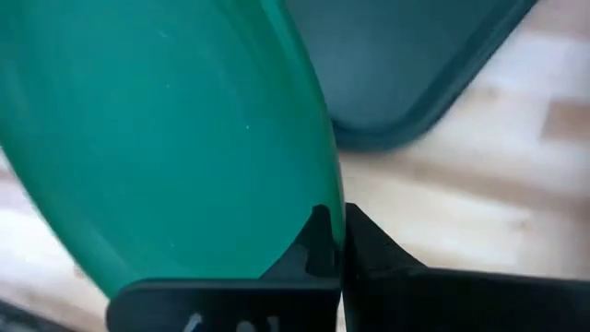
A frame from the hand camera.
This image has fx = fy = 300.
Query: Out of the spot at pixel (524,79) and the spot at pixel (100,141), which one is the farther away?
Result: the spot at pixel (524,79)
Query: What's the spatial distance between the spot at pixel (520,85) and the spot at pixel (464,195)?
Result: 95 mm
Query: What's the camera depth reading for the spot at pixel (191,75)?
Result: 134 mm
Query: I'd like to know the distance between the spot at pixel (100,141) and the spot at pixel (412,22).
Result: 244 mm
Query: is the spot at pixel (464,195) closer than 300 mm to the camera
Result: yes
